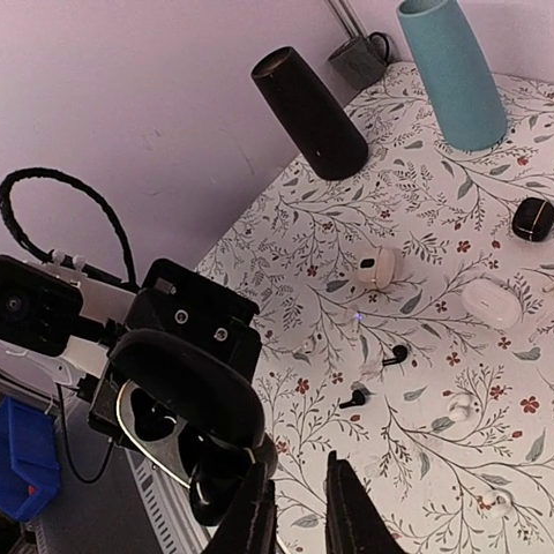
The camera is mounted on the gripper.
- Facing the lens head-on, would the teal vase located at 444,46 be off to your left or right?
= left
- If the small black case located at 534,216 were pushed directly away from the centre of the photo, which way would it move in the image, right or left?
= right
- To approach the teal vase located at 444,46, should a gripper at the image's centre head right or left in the picture?
= right
